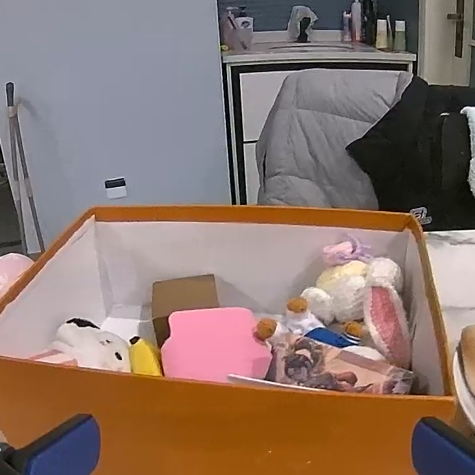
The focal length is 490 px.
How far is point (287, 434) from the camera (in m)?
0.25
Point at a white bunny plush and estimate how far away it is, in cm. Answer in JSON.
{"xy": [361, 289], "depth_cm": 36.3}
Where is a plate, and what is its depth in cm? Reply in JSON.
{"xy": [474, 418], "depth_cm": 31.4}
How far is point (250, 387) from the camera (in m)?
0.24
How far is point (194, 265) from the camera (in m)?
0.45
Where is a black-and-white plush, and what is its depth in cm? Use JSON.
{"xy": [91, 347], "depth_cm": 34.1}
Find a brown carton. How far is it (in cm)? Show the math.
Position in the image: (185, 292)
Endpoints: (151, 315), (220, 302)
Apparent size = sqrt((220 - 151)^2 + (315 - 302)^2) = 70 px
Real size: about 6.0 cm
Depth = focal length * real size / apparent size = 490 * 6.0 / 70 = 42.0 cm
